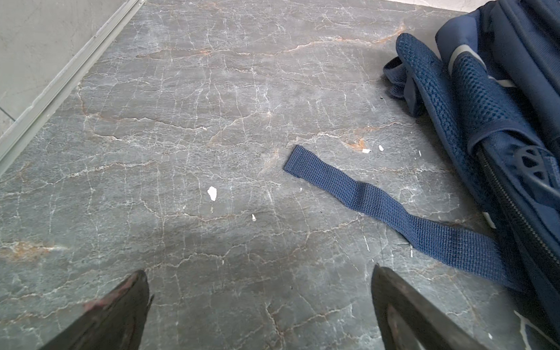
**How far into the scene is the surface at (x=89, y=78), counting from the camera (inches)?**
8.0

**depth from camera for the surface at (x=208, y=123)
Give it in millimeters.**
193

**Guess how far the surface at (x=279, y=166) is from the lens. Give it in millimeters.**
180

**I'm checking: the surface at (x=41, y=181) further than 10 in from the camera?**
no

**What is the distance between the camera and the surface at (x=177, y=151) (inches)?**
6.9

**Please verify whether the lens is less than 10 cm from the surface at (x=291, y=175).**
no

